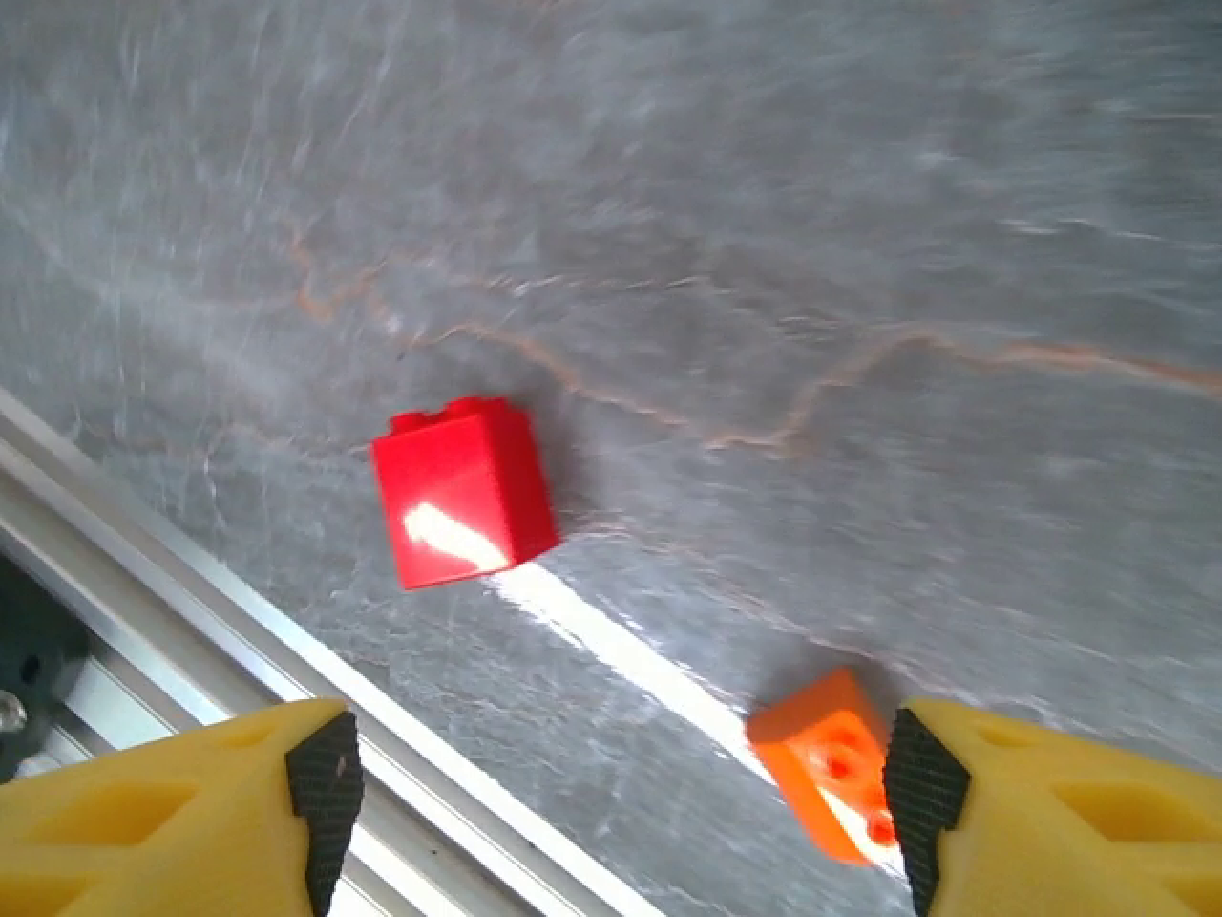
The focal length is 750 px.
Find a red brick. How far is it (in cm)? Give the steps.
Position in the image: (463, 490)
Edge pixels: (443, 410), (484, 575)
Span in pixels = √((484 − 443)² + (575 − 410)²) = 170 px
Real span ≈ 4.1 cm
Distance from the camera = focal length × real span ÷ span in pixels = 750 × 4.1 ÷ 170 = 18.1 cm
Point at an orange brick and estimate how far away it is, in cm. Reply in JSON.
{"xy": [831, 763], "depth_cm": 16.1}
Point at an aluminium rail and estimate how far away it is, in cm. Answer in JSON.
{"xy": [174, 633], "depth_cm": 24.0}
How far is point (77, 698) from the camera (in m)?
0.252
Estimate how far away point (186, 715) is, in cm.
23.9
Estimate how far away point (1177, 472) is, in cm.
16.8
